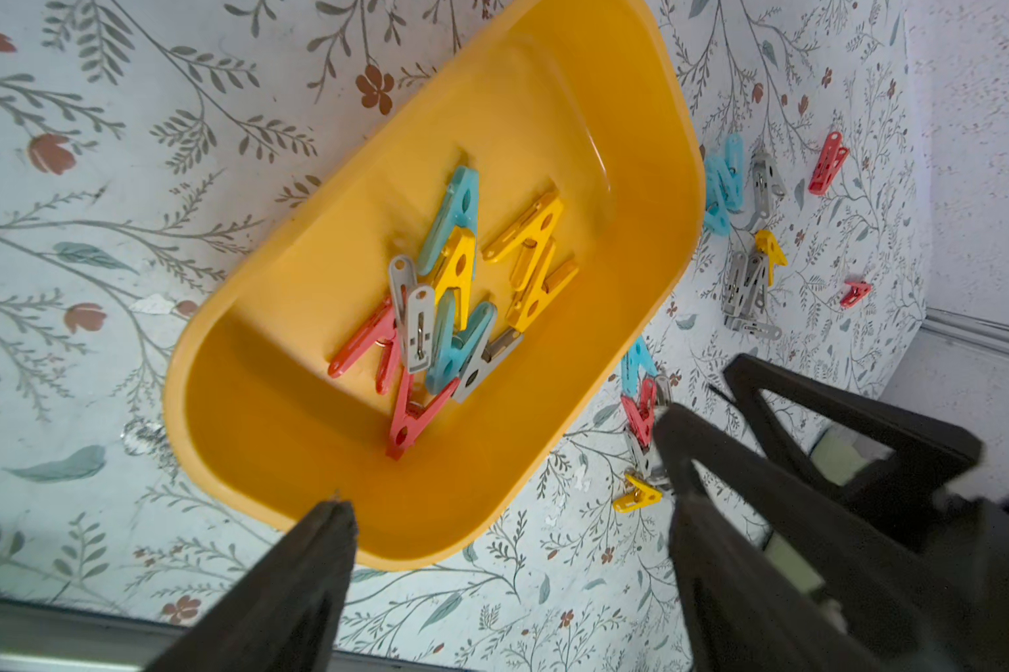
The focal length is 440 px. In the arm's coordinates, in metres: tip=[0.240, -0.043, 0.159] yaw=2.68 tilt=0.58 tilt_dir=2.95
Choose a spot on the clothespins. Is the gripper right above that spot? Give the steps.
Clothespins: at (449, 308)
Going straight down, the gripper lands at: (360, 298)
Gap right in the picture ~ 0.042 m
Gap up in the picture ~ -0.010 m
Picture right, in the arm's axes = (cos(yaw), sin(yaw)) = (cos(2.68), sin(2.68)) = (-0.895, 0.445)
Picture up, in the arm's axes = (-sin(yaw), cos(yaw)) = (-0.445, -0.895)
Move = gap right * picture right + gap up * picture up = 0.042 * (-0.895, 0.445) + (-0.010) * (-0.445, -0.895) = (-0.033, 0.028) m
Goal = tip + move = (0.240, -0.043) + (-0.033, 0.028) = (0.207, -0.015) m
Length of the move = sqrt((-0.033)**2 + 0.028**2) = 0.043 m
Lined up (within 0.02 m)? 0.043 >= 0.02, so no
